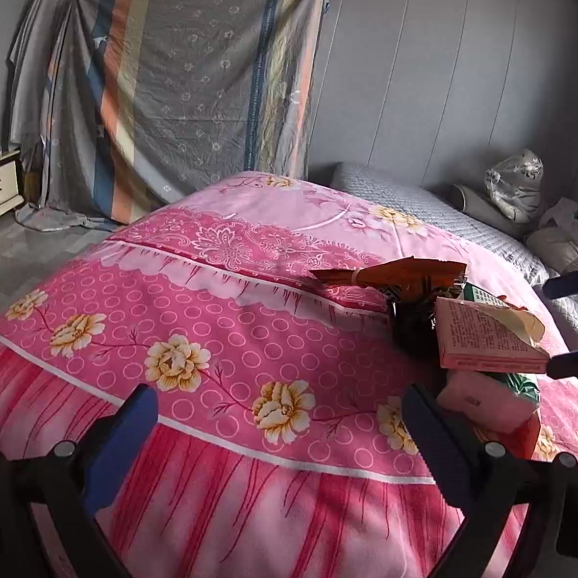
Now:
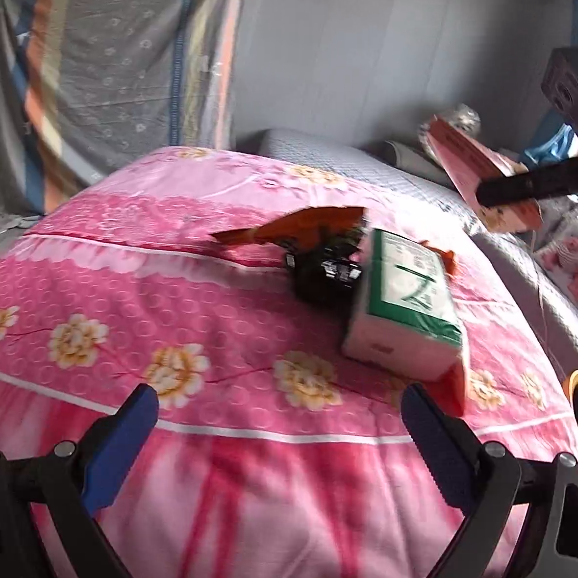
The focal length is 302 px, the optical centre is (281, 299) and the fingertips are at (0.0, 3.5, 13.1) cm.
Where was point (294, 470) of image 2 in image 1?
[392, 508]
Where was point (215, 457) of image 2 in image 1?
[322, 493]
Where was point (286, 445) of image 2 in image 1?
[386, 485]
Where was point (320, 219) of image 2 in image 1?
[423, 271]
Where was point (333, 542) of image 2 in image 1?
[419, 574]
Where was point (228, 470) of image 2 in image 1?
[333, 506]
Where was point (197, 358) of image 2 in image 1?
[304, 395]
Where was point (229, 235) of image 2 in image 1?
[330, 274]
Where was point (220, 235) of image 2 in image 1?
[320, 272]
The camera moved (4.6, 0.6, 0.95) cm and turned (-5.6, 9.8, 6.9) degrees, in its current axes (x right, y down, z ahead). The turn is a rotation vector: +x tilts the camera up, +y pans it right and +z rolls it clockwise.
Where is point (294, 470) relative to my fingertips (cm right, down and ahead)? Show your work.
Match in image 1: (392, 508)
Lens distortion: too large to triangulate
Estimated depth ≈ 14.9 cm
Right of the camera ≈ 0.8 cm
Down from the camera ≈ 9.5 cm
From the fingertips = (right, down, depth) − fingertips = (0.8, 9.5, 14.9) − (0.0, 3.5, 13.1) = (0.8, 6.0, 1.8) cm
Between the fingers? no
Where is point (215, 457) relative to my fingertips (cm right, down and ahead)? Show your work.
Match in image 1: (322, 493)
Lens distortion: too large to triangulate
Estimated depth ≈ 14.7 cm
Right of the camera ≈ -3.6 cm
Down from the camera ≈ 8.7 cm
From the fingertips = (right, down, depth) − fingertips = (-3.6, 8.7, 14.7) − (0.0, 3.5, 13.1) = (-3.6, 5.2, 1.6) cm
Between the fingers? no
